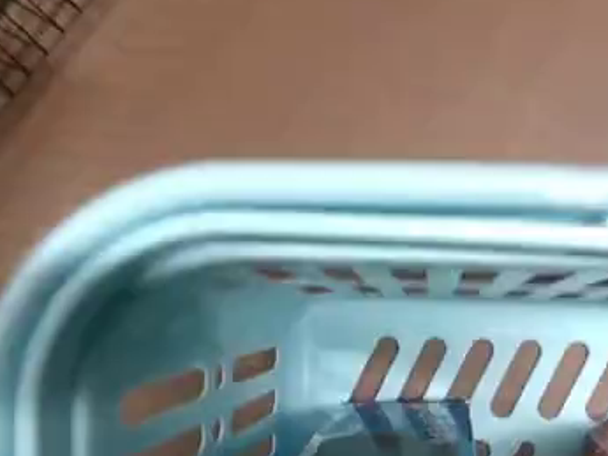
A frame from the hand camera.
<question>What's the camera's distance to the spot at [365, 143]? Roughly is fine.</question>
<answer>13 in</answer>
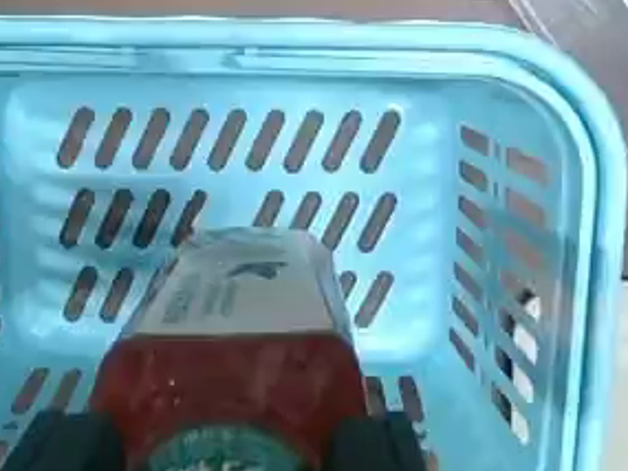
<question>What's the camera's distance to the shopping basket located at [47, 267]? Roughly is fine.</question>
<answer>20 in</answer>
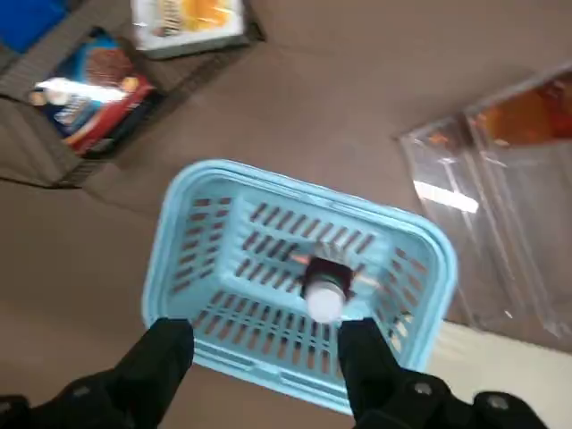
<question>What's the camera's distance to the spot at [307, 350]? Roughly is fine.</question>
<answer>18 in</answer>
